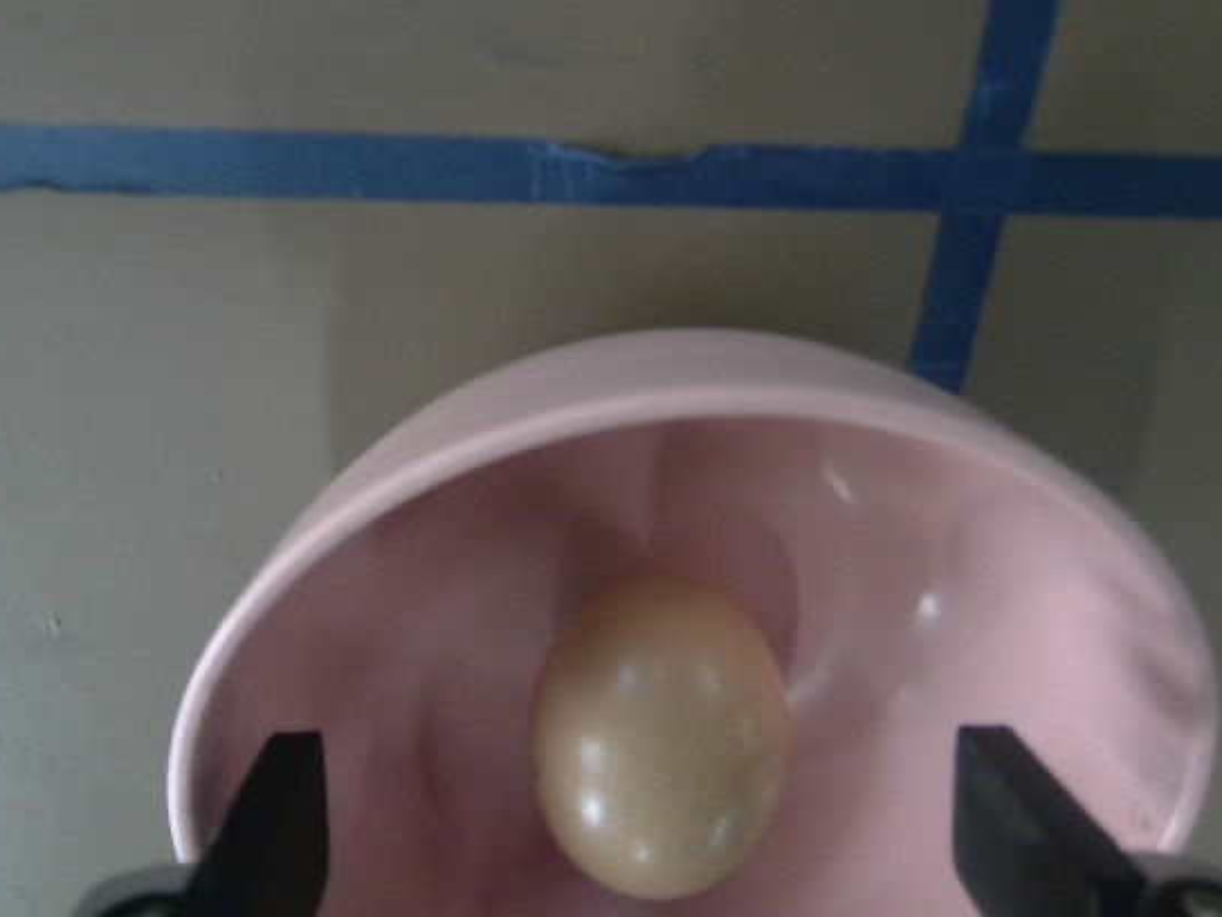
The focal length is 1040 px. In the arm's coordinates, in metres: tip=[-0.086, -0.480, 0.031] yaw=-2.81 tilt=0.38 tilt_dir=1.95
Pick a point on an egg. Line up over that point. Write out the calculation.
Egg: pixel (659, 709)
Where the gripper would land: (632, 754)
Offset right in the image ≈ 0.004 m
Offset up in the image ≈ 0.007 m
Image right, in the arm's axes = (cos(yaw), sin(yaw)) = (cos(-2.81), sin(-2.81)) = (-0.946, -0.326)
Image up, in the arm's axes = (-sin(yaw), cos(yaw)) = (0.326, -0.946)
Move = offset right × image right + offset up × image up = 0.004 × (-0.946, -0.326) + 0.007 × (0.326, -0.946) = (-0.002, -0.008) m
New position = tip + move = (-0.086, -0.480) + (-0.002, -0.008) = (-0.088, -0.488) m
Length of the move = √((-0.002)² + (-0.008)²) = 0.008 m
Lined up already (within 0.02 m)? 0.008 < 0.02, so yes
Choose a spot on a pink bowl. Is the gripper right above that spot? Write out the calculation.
Pink bowl: pixel (937, 580)
Where the gripper would land: (632, 754)
Offset right in the image ≈ 0.049 m
Offset up in the image ≈ 0.021 m
Image right, in the arm's axes = (cos(yaw), sin(yaw)) = (cos(-2.81), sin(-2.81)) = (-0.946, -0.326)
Image up, in the arm's axes = (-sin(yaw), cos(yaw)) = (0.326, -0.946)
Move = offset right × image right + offset up × image up = 0.049 × (-0.946, -0.326) + 0.021 × (0.326, -0.946) = (-0.040, -0.036) m
New position = tip + move = (-0.086, -0.480) + (-0.040, -0.036) = (-0.126, -0.516) m
Length of the move = √((-0.040)² + (-0.036)²) = 0.054 m
Lined up (within 0.02 m)? 0.054 ≥ 0.02, so no
